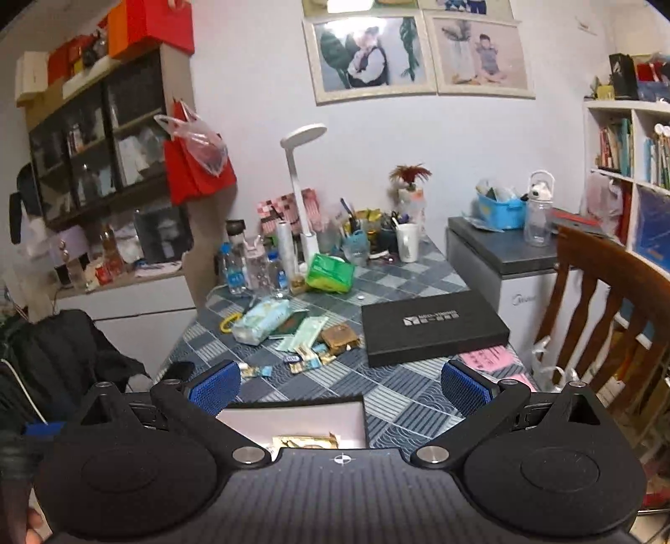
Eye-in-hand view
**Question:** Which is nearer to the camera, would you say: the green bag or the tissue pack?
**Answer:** the tissue pack

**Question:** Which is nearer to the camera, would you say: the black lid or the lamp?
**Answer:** the black lid

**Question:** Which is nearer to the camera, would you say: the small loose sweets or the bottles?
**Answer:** the small loose sweets

